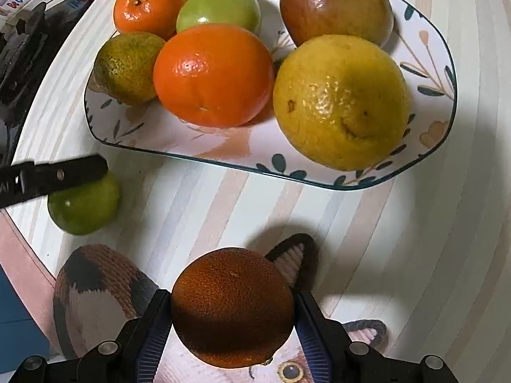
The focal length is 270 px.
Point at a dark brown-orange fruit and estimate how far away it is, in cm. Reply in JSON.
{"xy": [233, 312], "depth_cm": 9.3}
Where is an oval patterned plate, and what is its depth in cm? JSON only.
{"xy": [430, 75], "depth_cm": 10.3}
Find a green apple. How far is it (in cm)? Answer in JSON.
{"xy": [84, 205], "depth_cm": 16.4}
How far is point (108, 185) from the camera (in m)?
0.17
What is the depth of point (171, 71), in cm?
11.2
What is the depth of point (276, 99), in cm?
10.2
